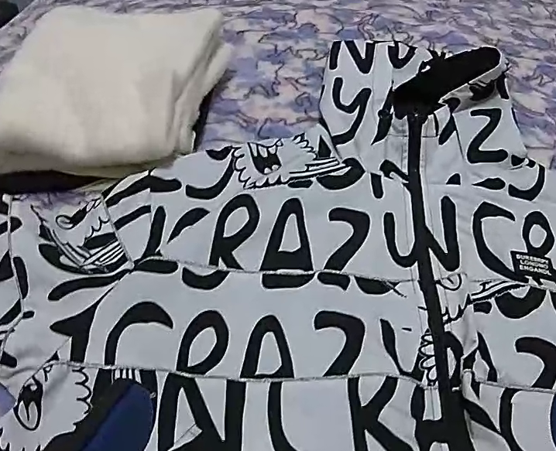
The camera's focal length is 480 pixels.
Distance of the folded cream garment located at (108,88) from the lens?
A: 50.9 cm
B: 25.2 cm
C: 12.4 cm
A

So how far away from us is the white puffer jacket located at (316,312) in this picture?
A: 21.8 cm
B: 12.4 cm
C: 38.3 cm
C

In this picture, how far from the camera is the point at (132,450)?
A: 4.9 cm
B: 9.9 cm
B

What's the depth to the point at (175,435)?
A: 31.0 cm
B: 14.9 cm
A

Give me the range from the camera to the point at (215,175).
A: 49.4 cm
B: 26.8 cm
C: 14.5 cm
A

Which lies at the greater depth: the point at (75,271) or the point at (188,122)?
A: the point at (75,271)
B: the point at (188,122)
B

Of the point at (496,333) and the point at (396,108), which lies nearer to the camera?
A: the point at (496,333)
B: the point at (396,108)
A

